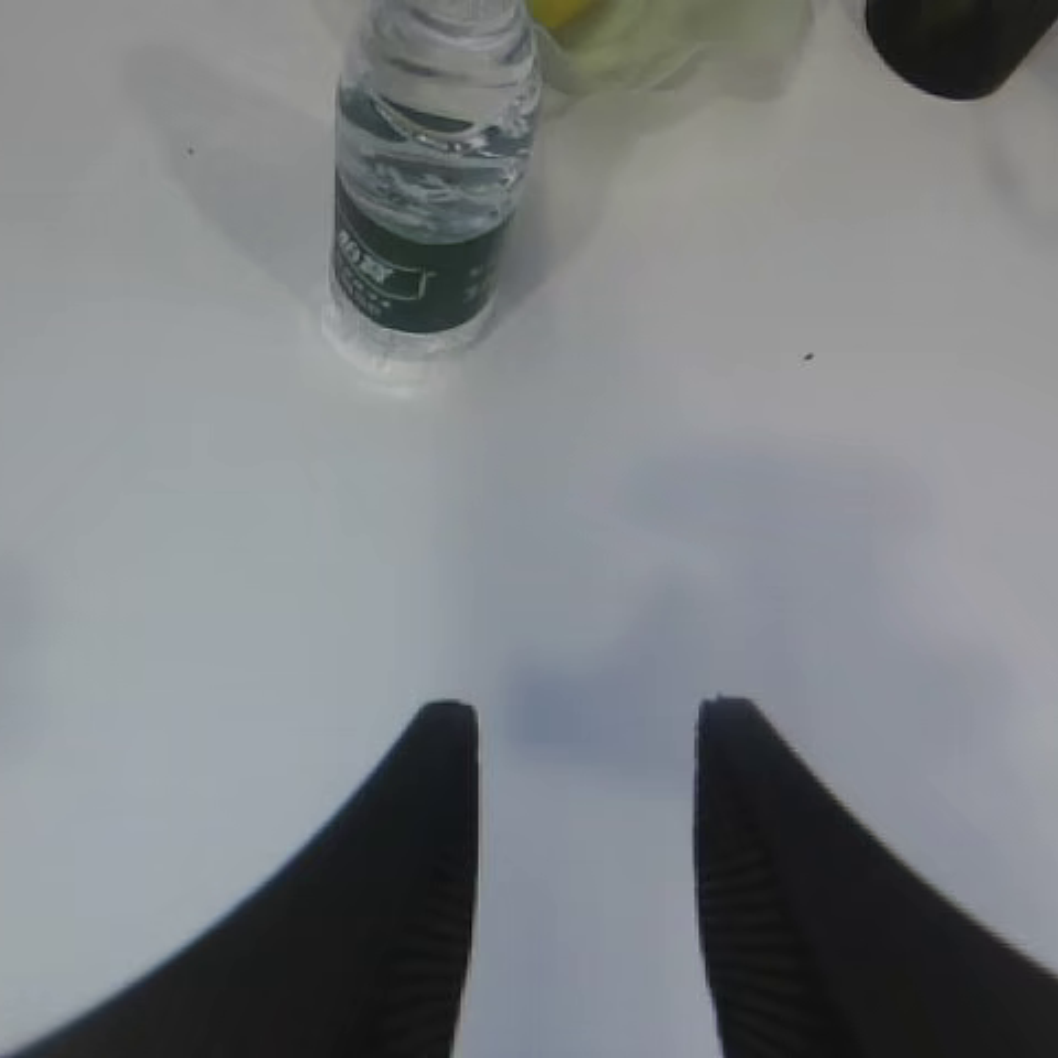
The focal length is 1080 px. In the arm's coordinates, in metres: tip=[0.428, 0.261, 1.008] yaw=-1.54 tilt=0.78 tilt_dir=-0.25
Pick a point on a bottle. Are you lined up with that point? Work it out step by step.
Bottle: at (439, 87)
Spot straight below the gripper: (375, 868)
Offset right in the image ~ -0.010 m (as if seen from straight overhead; perspective puts the point's pixel right of the landing spot)
Offset up in the image ~ 0.186 m
Image right, in the arm's axes = (cos(yaw), sin(yaw)) = (cos(-1.54), sin(-1.54)) = (0.031, -1.000)
Image up, in the arm's axes = (-sin(yaw), cos(yaw)) = (1.000, 0.031)
Move = offset right * image right + offset up * image up = -0.010 * (0.031, -1.000) + 0.186 * (1.000, 0.031) = (0.186, 0.016) m
Goal = tip + move = (0.428, 0.261) + (0.186, 0.016) = (0.614, 0.277) m
Length of the move = sqrt(0.186**2 + 0.016**2) = 0.187 m
Lined up (within 0.02 m)? 0.187 >= 0.02, so no
